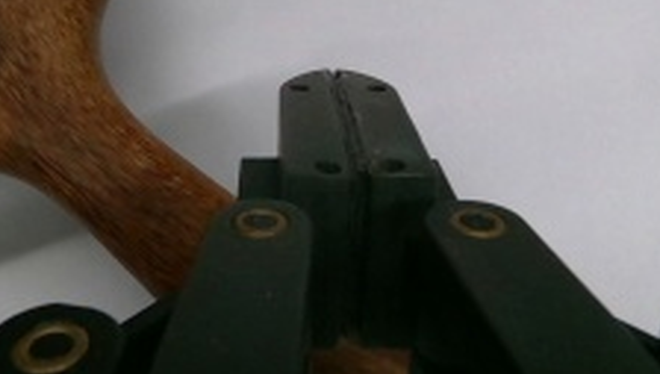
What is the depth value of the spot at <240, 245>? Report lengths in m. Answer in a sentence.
The spot at <240, 245> lies at roughly 0.068 m from the camera.
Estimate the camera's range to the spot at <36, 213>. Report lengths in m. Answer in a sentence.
Relative to the camera, the spot at <36, 213> sits at a depth of 0.115 m.
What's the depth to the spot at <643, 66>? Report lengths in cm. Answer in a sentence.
In this image, the depth of the spot at <643, 66> is roughly 14.4 cm.
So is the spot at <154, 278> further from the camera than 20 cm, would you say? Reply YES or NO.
NO
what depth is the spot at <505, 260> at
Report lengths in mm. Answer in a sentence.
The distance from the camera to the spot at <505, 260> is 68 mm.
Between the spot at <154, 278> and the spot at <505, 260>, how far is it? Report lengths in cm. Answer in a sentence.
The 3D distance between the spot at <505, 260> and the spot at <154, 278> comes to 4.8 cm.
